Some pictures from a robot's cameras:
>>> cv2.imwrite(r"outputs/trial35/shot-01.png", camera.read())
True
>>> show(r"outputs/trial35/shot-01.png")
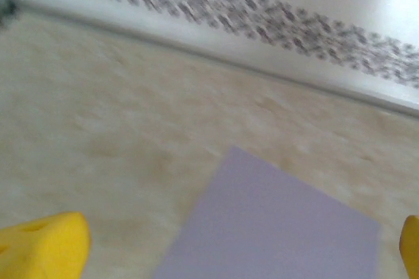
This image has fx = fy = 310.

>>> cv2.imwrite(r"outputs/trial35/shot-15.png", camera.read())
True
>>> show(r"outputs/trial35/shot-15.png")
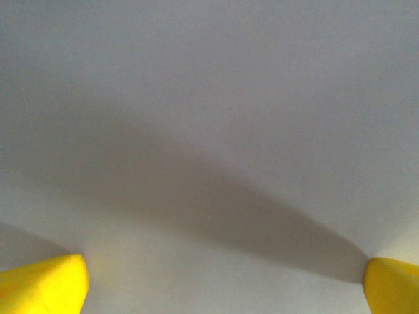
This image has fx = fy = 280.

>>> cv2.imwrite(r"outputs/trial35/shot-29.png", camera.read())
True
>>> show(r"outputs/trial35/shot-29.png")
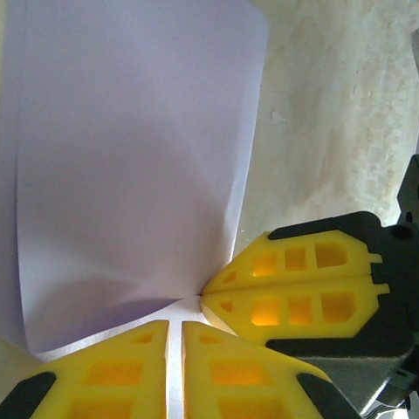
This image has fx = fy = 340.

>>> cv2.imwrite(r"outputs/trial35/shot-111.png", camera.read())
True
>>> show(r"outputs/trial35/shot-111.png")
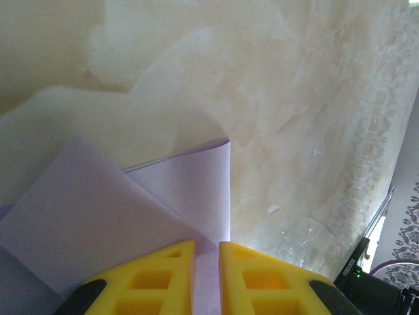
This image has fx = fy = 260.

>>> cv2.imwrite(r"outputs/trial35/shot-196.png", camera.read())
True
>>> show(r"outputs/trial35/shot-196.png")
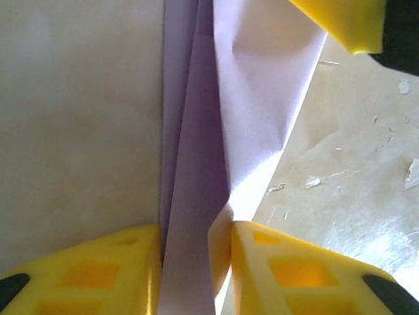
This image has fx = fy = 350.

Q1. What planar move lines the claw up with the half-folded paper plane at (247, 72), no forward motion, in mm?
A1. Right by 14 millimeters, up by 40 millimeters

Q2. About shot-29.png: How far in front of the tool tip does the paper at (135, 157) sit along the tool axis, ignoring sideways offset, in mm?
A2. About 27 millimeters

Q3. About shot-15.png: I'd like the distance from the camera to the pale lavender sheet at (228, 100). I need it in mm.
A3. About 74 millimeters

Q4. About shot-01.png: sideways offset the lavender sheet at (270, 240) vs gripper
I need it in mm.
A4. Right by 26 millimeters

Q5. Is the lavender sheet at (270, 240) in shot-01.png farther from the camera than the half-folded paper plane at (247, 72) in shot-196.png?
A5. Yes

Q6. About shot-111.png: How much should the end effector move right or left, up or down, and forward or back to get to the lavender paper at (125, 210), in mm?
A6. Left by 22 millimeters, up by 30 millimeters, back by 13 millimeters

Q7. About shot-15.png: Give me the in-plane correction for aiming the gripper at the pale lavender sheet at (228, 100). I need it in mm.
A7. Right by 0 millimeters, up by 55 millimeters

